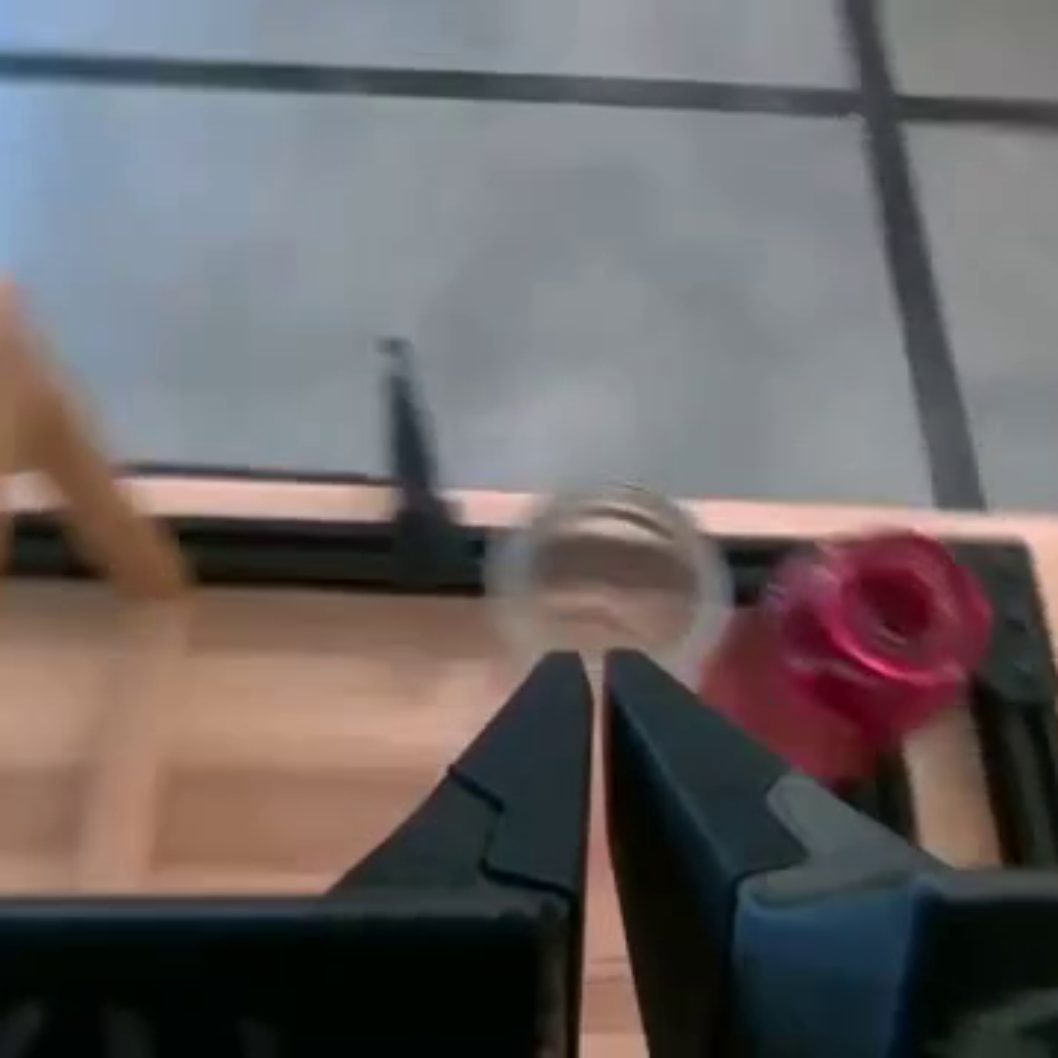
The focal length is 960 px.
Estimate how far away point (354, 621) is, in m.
0.343
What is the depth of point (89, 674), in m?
0.331
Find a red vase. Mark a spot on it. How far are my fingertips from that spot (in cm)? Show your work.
Where the fingertips would meet: at (595, 693), depth: about 10.9 cm
Red vase: at (883, 624), depth: about 21.9 cm
Ahead = object depth - fingertip depth = 21.9 - 10.9 = 11.0 cm
Right of the fingertips: about 7.7 cm
Down from the fingertips: about 0.3 cm
Straight-line distance = sqrt(ahead^2 + right^2 + down^2) = sqrt(11.0^2 + 7.7^2 + 0.3^2) = 13.4 cm
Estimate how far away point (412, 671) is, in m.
0.336
